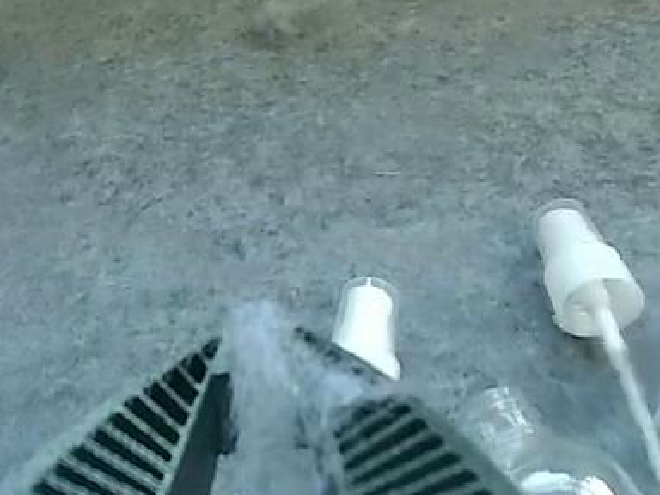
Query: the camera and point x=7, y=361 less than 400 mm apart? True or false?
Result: true
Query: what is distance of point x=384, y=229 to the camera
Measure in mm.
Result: 261 mm, roughly.
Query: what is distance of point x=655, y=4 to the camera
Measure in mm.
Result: 341 mm or so.
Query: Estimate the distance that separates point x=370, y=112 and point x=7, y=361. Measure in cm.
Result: Close to 16.1 cm.
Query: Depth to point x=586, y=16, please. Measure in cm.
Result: It's about 33.7 cm away.
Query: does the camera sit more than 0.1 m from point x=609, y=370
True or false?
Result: true
